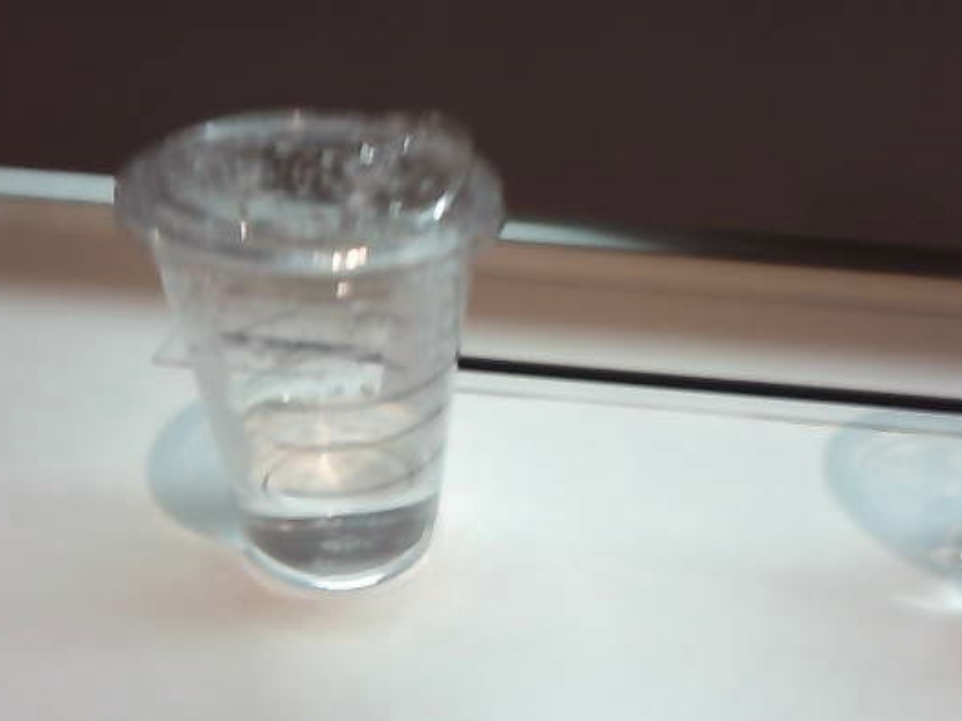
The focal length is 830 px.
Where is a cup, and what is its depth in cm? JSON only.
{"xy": [317, 238], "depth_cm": 19.0}
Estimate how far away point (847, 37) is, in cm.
39.0
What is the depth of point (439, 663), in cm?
24.1
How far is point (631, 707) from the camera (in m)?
0.233
